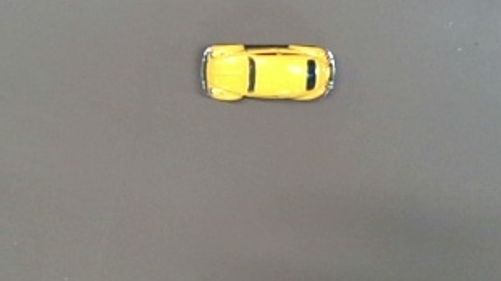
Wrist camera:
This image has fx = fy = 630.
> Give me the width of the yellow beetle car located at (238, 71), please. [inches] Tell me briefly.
My estimate is 1.7 in.
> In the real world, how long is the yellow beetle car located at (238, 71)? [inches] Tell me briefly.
It comes to about 4.4 in.
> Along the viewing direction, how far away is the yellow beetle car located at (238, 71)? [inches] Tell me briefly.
The depth is 20.6 in.
